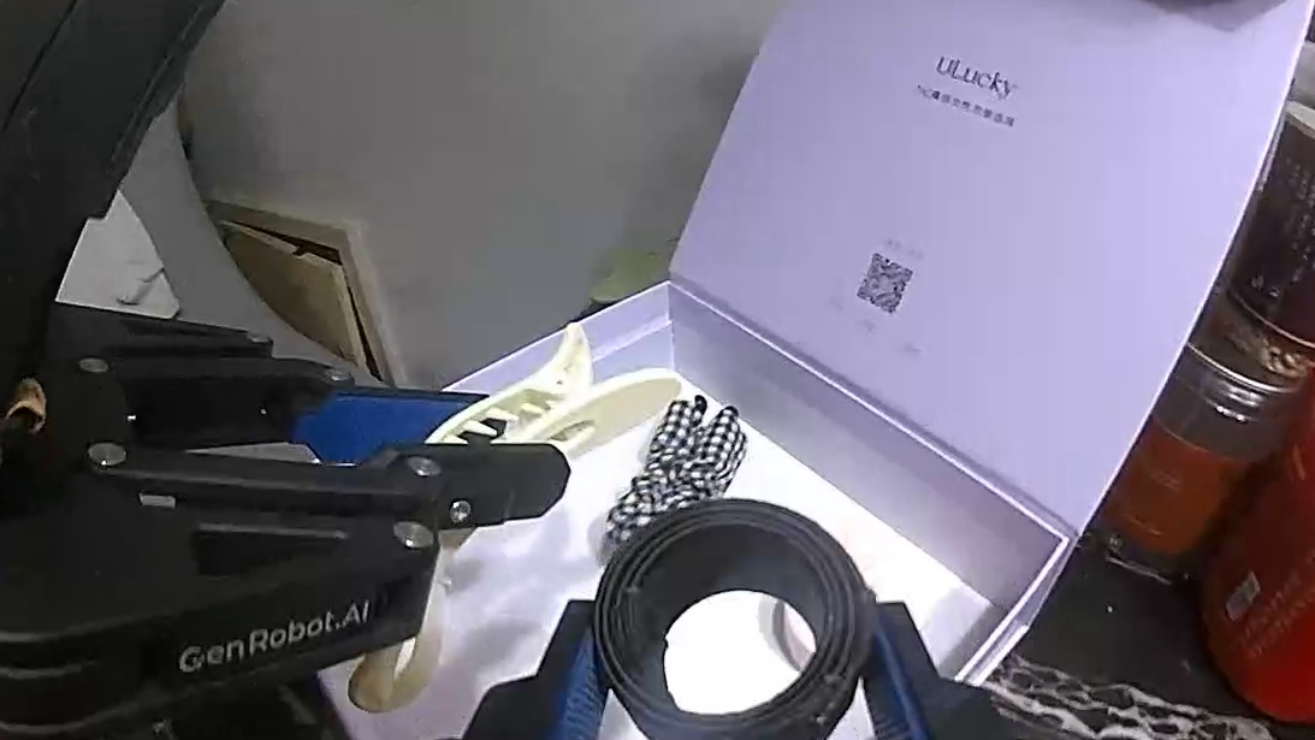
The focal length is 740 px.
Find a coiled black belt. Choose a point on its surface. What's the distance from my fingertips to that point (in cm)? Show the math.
Where the fingertips would meet: at (738, 629), depth ~ 12.9 cm
Coiled black belt: at (716, 546), depth ~ 12.2 cm
Ahead = object depth - fingertip depth = 12.2 - 12.9 = -0.7 cm
Right of the fingertips ~ -0.4 cm
Down from the fingertips ~ -1.6 cm
Straight-line distance = sqrt(ahead**2 + right**2 + down**2) = sqrt((-0.7)**2 + (-0.4)**2 + (-1.6)**2) = 1.8 cm
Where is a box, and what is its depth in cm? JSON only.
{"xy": [977, 188], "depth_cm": 25.2}
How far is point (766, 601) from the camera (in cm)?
28.6
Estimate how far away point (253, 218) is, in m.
0.83
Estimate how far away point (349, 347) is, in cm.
85.0
